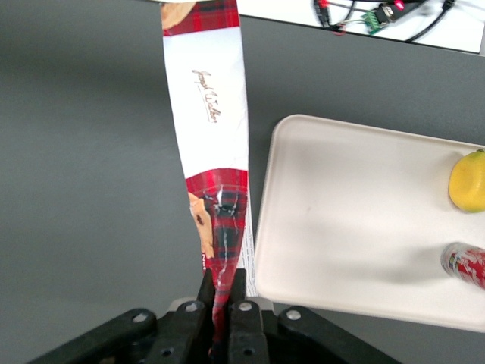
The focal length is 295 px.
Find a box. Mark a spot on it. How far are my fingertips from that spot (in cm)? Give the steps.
Where the fingertips would meet: at (222, 280), depth ≈ 16.3 cm
Box: at (212, 152), depth ≈ 13.0 cm
Forward = object depth - fingertip depth = 13.0 - 16.3 = -3.3 cm
Right of the fingertips ≈ -0.2 cm
Down from the fingertips ≈ -6.7 cm
Total distance = √(forward² + right² + down²) = √((-3.3)² + (-0.2)² + (-6.7)²) = 7.5 cm
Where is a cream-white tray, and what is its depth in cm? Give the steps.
Position in the image: (341, 212)
Edges: (366, 314), (392, 132)
Size in the image = √((392 - 366)² + (314 - 132)²) = 184 px
Physical size ≈ 27.2 cm
Distance from the camera = focal length × physical size / size in the image = 295 × 27.2 / 184 = 43.6 cm
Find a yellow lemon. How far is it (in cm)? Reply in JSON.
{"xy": [468, 180], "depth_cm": 39.8}
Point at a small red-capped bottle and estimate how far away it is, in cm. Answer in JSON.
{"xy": [467, 265], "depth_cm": 37.6}
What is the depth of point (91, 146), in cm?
41.8
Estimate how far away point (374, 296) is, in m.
0.431
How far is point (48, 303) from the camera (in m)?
0.422
